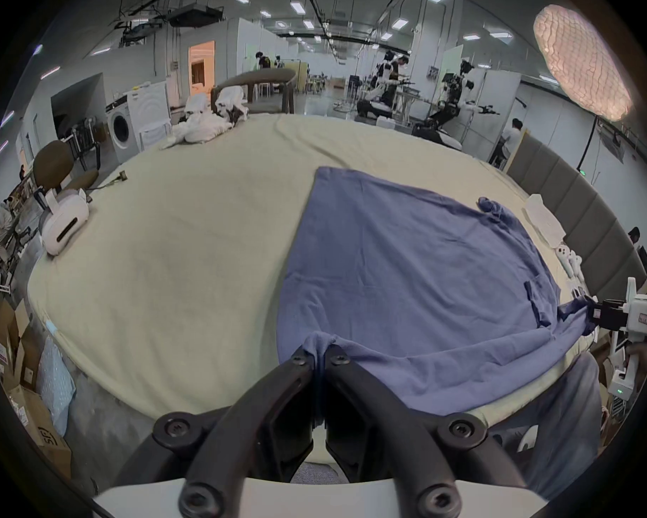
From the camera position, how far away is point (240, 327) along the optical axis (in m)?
0.183

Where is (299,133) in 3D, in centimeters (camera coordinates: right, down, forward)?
(-8.0, -42.9, 59.6)

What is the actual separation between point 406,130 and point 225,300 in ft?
13.129

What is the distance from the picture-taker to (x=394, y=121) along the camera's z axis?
2763 mm

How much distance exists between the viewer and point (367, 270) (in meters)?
0.245

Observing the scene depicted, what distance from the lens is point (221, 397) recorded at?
0.137 meters

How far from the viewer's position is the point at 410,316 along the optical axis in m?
0.213

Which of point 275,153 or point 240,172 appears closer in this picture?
point 240,172

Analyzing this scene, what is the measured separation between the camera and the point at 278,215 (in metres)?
0.296

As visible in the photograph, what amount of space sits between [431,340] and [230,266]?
0.827ft

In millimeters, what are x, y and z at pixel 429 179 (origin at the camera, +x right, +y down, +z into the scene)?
(293, -220, 479)

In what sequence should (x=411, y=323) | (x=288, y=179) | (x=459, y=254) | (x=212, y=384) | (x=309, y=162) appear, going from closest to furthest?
(x=212, y=384)
(x=411, y=323)
(x=459, y=254)
(x=288, y=179)
(x=309, y=162)

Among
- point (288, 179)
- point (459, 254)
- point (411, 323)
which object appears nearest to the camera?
point (411, 323)

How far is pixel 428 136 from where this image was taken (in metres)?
2.054

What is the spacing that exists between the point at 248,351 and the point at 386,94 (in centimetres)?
455.5

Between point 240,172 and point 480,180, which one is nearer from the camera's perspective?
point 240,172

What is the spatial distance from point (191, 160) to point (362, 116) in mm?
3981

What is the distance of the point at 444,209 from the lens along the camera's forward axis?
0.385m

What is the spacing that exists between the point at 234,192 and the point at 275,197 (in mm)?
81

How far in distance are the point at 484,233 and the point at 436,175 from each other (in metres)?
0.255

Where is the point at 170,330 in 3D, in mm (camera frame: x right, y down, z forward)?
(-164, 77, 164)

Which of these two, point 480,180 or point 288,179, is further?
point 480,180

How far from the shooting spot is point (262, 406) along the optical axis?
0.057 meters
